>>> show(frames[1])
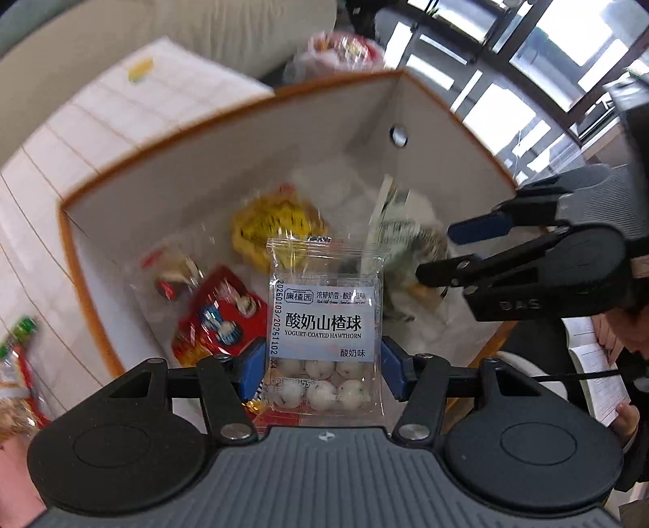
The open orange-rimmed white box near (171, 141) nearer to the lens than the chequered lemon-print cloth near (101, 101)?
yes
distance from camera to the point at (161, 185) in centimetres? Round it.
16
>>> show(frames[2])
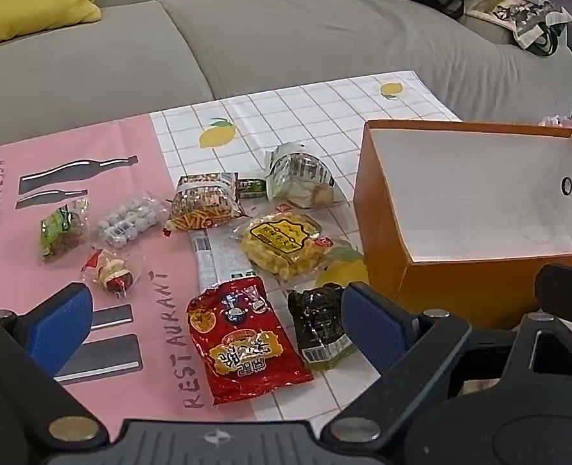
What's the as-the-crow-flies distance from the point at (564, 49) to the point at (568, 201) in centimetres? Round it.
80
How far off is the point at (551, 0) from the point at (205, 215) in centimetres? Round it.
122
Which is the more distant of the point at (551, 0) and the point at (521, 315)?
point at (551, 0)
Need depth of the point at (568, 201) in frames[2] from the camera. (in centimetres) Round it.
56
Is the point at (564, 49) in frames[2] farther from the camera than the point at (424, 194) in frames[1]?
yes
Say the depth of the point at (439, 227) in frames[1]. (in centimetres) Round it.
24
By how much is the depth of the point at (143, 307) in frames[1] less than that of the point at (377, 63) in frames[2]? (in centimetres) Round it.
71
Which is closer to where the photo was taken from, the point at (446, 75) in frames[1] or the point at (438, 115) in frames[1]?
point at (438, 115) in frames[1]
